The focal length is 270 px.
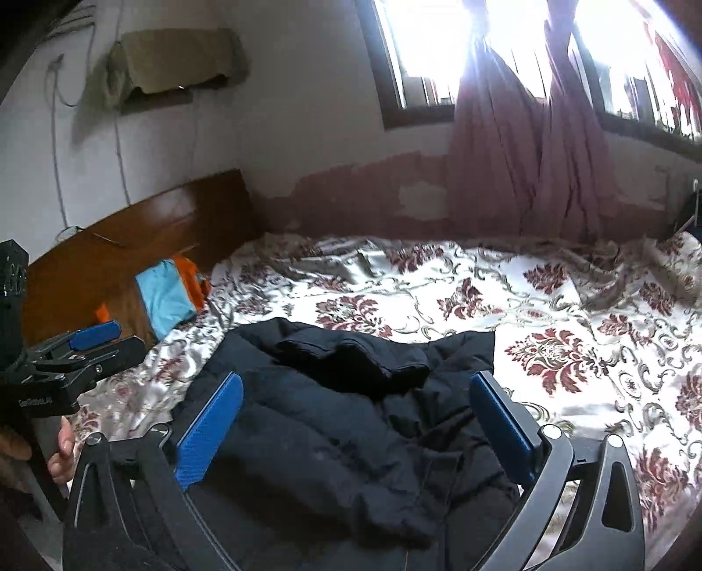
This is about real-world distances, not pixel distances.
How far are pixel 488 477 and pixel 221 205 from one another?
1.48m

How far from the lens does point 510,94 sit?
0.59 m

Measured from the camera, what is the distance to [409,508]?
0.21m

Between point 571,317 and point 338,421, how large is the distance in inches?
18.88

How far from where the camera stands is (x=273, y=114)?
1.11 metres

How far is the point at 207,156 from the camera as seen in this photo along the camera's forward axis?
1.16 meters

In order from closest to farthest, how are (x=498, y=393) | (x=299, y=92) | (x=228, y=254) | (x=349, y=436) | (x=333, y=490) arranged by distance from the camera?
(x=498, y=393)
(x=333, y=490)
(x=349, y=436)
(x=299, y=92)
(x=228, y=254)

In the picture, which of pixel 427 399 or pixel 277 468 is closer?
pixel 277 468

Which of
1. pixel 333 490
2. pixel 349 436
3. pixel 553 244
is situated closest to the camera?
pixel 333 490

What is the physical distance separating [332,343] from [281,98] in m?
1.28

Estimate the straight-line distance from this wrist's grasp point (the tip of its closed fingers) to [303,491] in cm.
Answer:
17.6

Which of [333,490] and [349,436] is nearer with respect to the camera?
[333,490]

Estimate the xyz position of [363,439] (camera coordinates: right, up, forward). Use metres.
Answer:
(0.011, -0.167, 0.289)

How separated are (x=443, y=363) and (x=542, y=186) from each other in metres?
0.77

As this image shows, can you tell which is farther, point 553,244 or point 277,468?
point 553,244

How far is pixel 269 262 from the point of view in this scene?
1153 millimetres

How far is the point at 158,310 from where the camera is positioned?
80.2 centimetres

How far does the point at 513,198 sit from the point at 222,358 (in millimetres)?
961

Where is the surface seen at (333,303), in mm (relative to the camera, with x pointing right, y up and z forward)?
(-46, -14, 610)

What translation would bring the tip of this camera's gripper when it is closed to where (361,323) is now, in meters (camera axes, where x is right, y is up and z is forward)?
(0.014, -0.016, 0.405)

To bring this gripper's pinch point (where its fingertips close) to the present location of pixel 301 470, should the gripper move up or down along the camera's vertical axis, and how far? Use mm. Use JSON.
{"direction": "down", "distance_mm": 134}

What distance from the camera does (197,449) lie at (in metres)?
0.07

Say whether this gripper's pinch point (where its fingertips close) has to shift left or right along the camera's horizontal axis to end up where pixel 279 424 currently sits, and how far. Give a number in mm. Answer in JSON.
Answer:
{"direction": "left", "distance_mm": 85}

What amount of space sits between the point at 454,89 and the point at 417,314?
90.3 cm

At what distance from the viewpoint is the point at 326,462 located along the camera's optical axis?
23.5cm

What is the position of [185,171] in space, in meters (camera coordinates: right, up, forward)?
(-0.859, 0.642, 1.074)

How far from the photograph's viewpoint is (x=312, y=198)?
126.3cm
